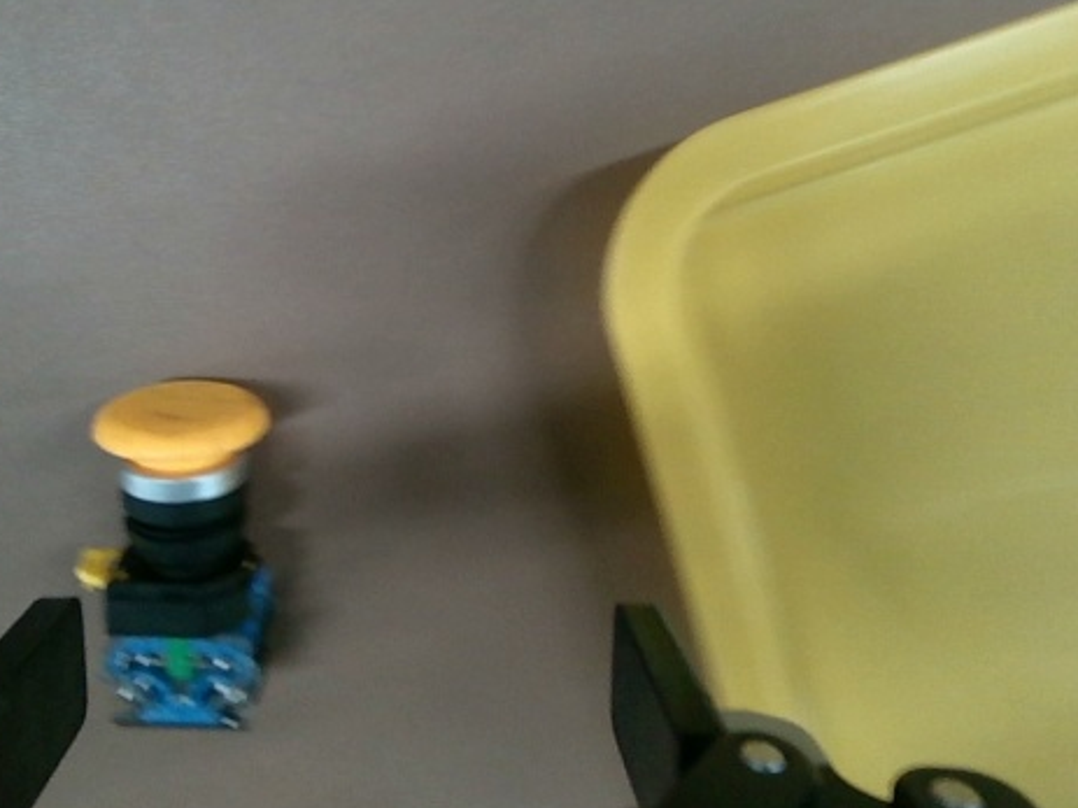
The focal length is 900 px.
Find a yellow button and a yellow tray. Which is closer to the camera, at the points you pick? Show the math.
Yellow button: at (182, 427), depth ≈ 19.7 cm
Yellow tray: at (881, 287), depth ≈ 21.8 cm
Depths: 19.7 < 21.8
Answer: yellow button
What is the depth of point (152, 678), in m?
0.204
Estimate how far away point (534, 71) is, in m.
0.211
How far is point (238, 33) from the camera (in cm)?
21.1
